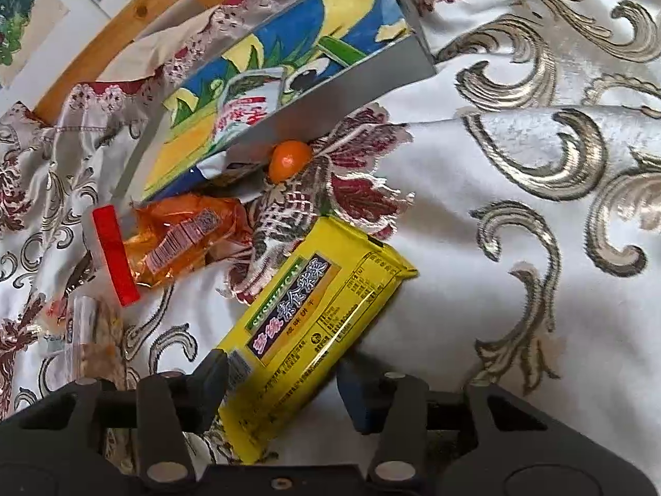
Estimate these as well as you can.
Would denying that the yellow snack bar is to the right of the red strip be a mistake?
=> yes
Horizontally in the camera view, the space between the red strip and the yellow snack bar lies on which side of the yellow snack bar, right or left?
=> left
